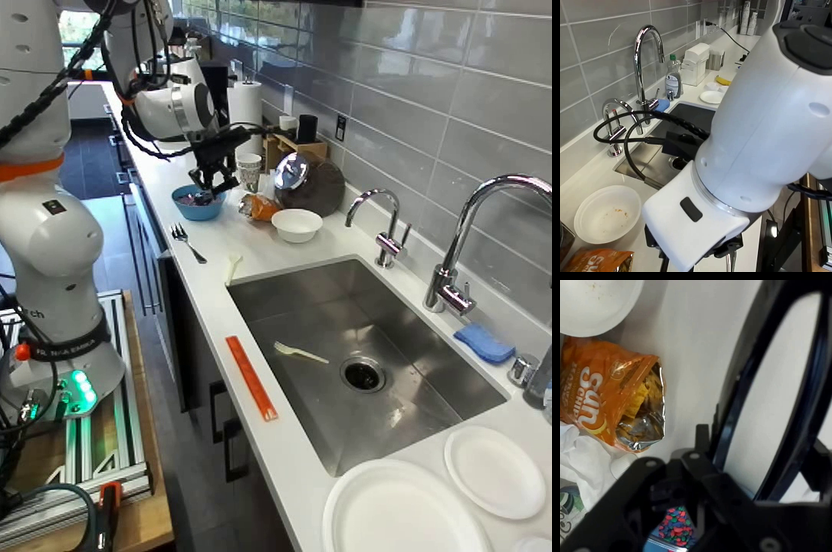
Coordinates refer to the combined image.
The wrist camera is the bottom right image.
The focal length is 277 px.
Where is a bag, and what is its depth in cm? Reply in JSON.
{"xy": [592, 389], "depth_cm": 27.0}
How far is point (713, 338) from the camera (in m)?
0.298
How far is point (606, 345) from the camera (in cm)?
27.9
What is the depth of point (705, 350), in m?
0.304
